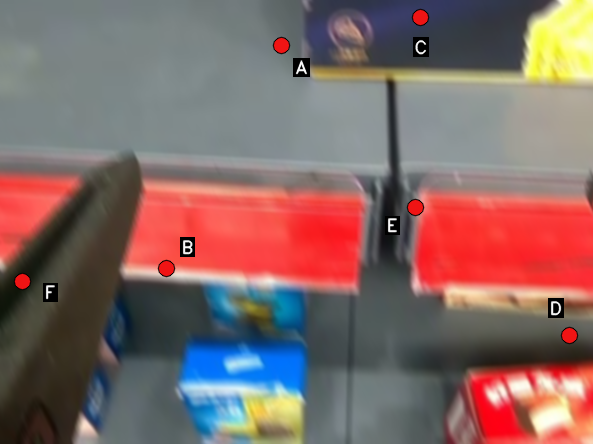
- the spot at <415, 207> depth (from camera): 209mm
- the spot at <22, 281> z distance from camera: 88mm
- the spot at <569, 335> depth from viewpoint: 595mm
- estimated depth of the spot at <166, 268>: 231mm
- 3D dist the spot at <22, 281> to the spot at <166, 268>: 144mm
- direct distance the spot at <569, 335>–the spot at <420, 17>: 483mm
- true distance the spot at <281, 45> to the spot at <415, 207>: 101mm
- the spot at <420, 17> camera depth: 221mm
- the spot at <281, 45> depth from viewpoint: 258mm
